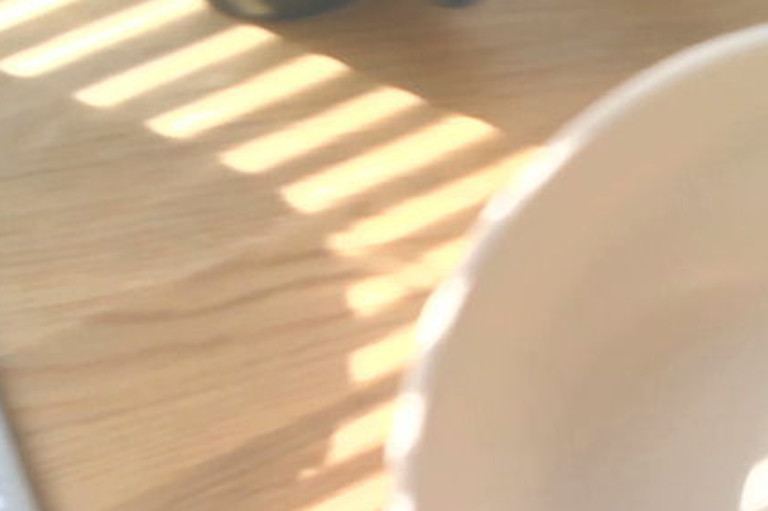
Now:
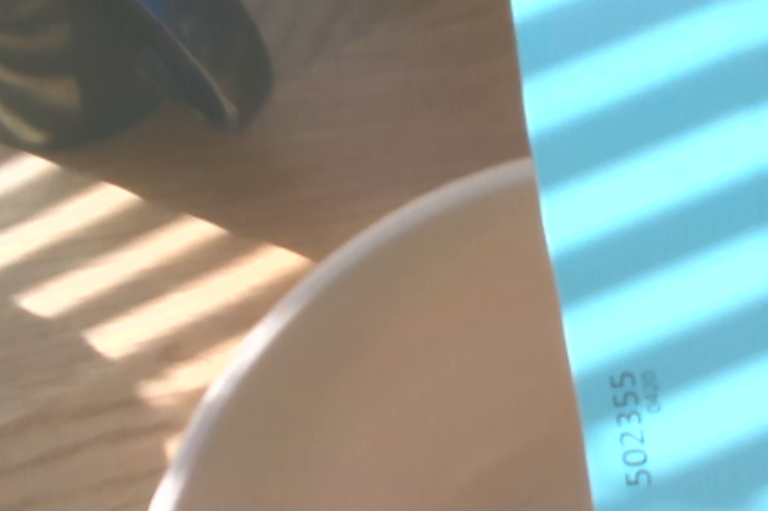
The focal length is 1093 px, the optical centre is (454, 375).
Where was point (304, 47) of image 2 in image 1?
out of view
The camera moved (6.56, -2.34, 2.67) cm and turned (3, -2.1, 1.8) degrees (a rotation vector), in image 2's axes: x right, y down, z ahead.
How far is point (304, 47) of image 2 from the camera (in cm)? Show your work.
Match in image 1: out of view, so can't triangulate
Estimated depth: about 33.3 cm
